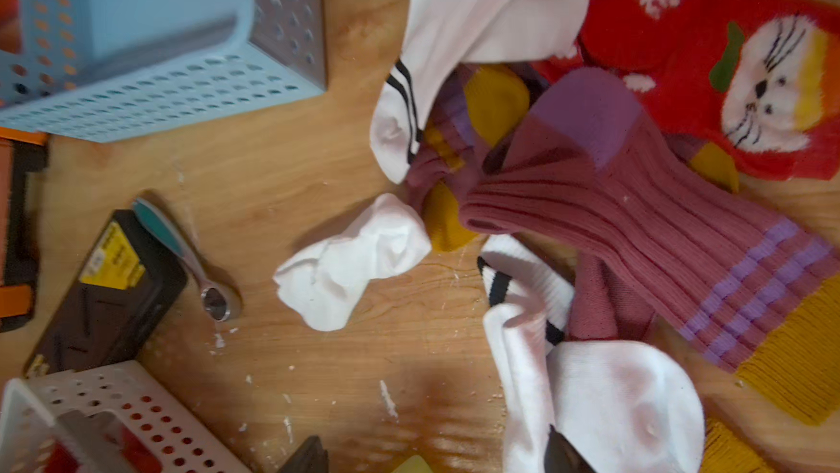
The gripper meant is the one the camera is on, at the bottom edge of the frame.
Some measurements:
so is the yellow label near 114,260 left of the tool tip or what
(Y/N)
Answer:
Y
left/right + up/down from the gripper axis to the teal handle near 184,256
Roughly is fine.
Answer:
Left 234 mm / down 36 mm
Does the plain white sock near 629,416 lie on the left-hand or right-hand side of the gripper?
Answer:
Right
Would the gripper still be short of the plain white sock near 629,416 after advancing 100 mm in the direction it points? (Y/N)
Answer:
N
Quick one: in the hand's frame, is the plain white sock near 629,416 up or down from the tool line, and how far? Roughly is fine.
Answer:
Down 54 mm
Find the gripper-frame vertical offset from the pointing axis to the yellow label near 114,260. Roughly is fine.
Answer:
Down 41 mm
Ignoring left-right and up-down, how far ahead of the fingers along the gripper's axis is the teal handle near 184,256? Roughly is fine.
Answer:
Around 206 mm
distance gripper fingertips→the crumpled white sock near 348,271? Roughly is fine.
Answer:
Around 155 mm
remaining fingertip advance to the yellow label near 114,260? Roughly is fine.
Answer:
Around 207 mm
